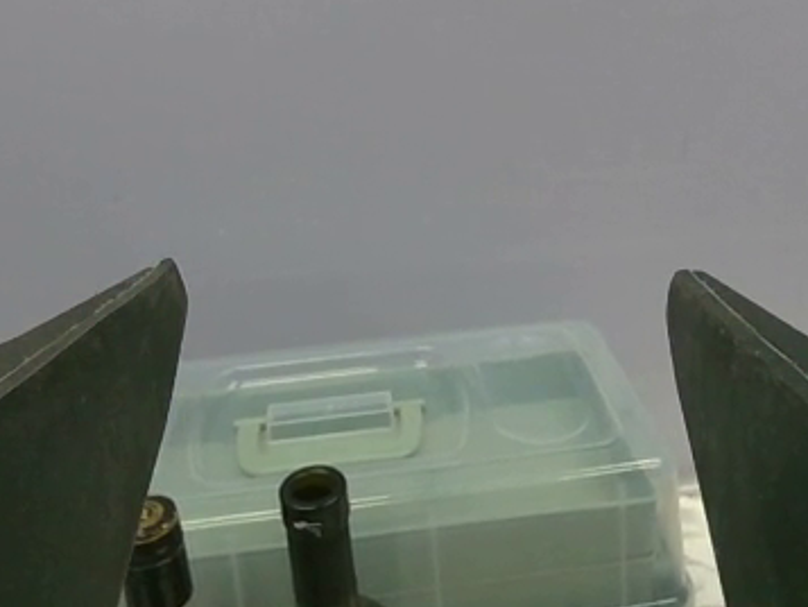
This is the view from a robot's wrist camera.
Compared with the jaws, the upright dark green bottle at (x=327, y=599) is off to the left.
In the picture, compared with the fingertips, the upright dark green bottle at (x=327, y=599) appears lower.
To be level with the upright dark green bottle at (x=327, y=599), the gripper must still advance 3 cm.
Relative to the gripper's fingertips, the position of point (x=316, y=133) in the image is higher.
